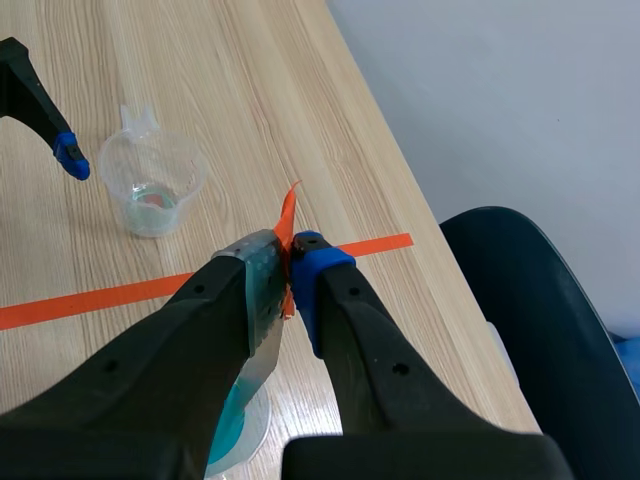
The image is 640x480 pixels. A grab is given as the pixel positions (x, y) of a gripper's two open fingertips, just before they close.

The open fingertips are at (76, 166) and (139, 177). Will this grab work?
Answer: Yes

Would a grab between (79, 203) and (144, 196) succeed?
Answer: Yes

